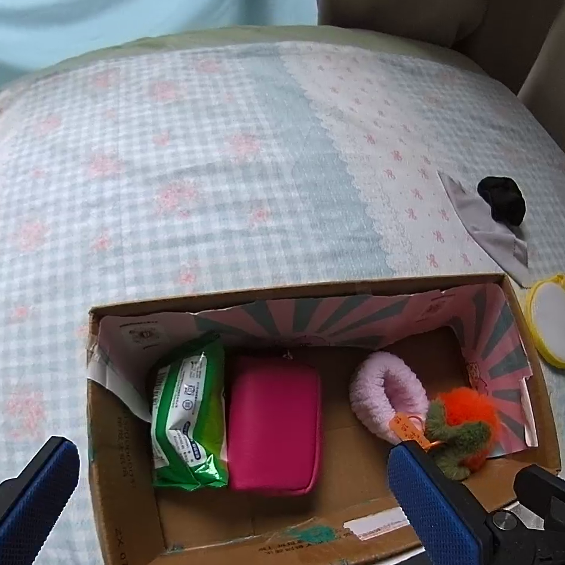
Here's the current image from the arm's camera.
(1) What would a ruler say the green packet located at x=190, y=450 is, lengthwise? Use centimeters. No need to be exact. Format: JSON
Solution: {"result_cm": 10}
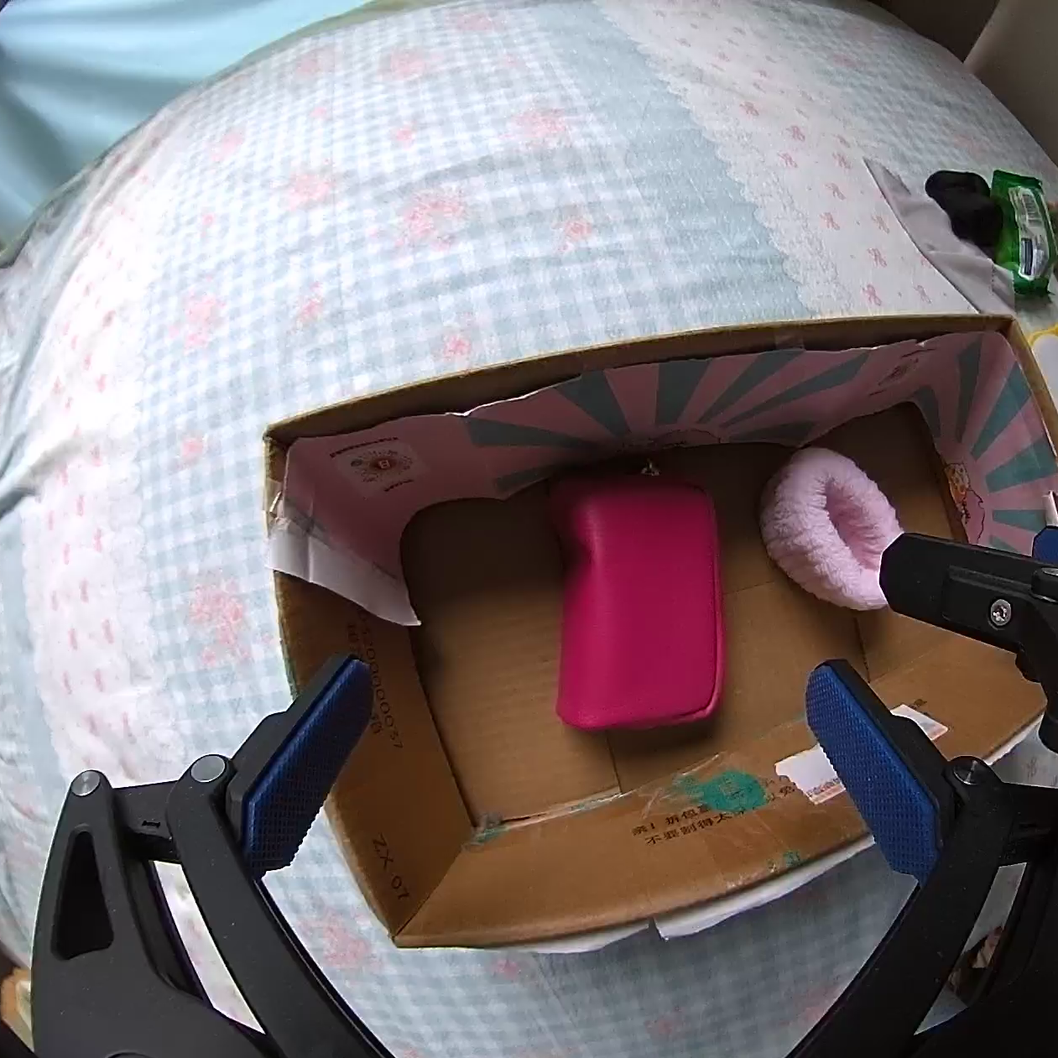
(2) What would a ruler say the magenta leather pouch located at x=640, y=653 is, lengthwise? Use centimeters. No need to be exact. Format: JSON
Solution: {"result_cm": 10}
